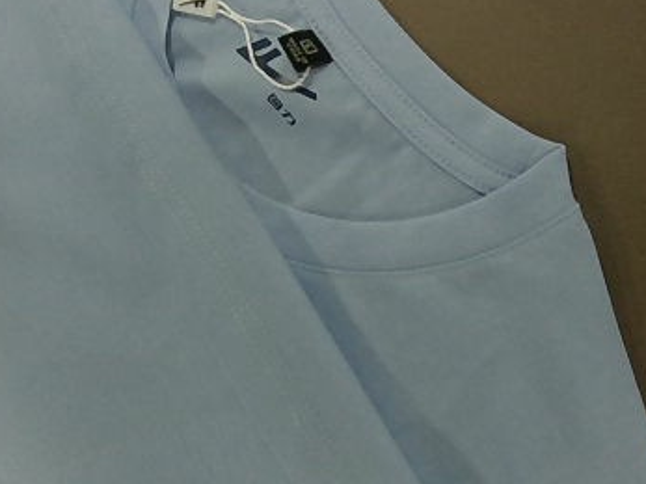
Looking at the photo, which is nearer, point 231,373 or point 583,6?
point 583,6

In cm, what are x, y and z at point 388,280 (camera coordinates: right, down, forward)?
(2.2, 1.3, 28.7)

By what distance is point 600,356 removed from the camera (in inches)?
10.42

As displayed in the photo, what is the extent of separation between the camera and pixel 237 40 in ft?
1.02

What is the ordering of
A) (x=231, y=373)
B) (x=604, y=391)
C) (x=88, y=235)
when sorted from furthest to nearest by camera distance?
(x=88, y=235)
(x=231, y=373)
(x=604, y=391)

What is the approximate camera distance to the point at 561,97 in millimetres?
272

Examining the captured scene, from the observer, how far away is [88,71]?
0.33 m

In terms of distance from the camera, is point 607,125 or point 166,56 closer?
point 607,125

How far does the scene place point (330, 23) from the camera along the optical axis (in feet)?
0.97

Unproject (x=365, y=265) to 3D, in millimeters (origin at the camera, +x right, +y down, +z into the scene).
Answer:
(14, 8, 290)

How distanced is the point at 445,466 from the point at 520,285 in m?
0.06

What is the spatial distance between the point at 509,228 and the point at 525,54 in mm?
57

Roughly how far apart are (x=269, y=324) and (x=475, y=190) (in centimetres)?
8.4

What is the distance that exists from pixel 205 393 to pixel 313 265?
60 millimetres

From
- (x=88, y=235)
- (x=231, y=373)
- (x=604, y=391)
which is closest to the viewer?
(x=604, y=391)

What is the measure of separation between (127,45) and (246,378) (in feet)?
0.43

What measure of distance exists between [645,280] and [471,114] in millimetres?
76

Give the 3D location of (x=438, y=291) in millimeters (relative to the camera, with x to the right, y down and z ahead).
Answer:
(38, 16, 281)

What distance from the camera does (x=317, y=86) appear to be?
0.30m

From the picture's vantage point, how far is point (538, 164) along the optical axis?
0.893 feet

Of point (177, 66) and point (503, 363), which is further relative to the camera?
point (177, 66)

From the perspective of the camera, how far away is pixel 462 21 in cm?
28.3

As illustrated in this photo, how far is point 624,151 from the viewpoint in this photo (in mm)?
264
